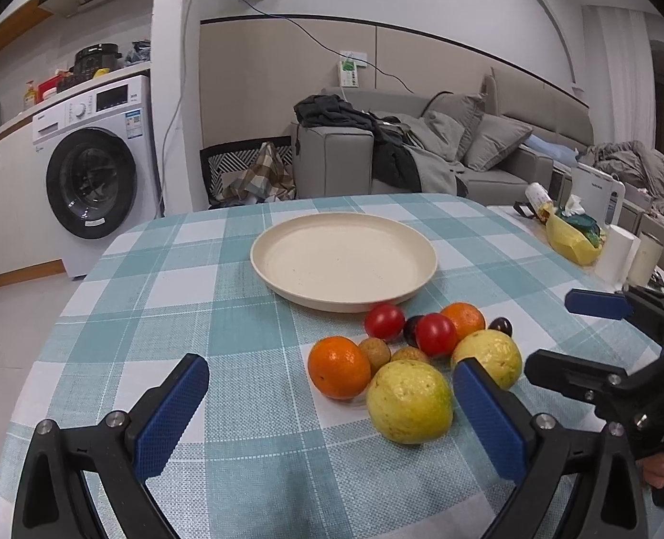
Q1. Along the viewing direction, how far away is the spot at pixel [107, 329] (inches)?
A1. Around 8.7 in.

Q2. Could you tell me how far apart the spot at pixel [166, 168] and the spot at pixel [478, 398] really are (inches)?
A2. It comes to 49.6 in.

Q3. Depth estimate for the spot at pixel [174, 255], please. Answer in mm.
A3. Depth: 348 mm.

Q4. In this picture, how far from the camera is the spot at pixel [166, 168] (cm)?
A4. Maybe 100.7 cm.

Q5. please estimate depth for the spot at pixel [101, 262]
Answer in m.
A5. The depth is 0.330 m.

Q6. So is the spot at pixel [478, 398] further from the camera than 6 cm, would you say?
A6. Yep

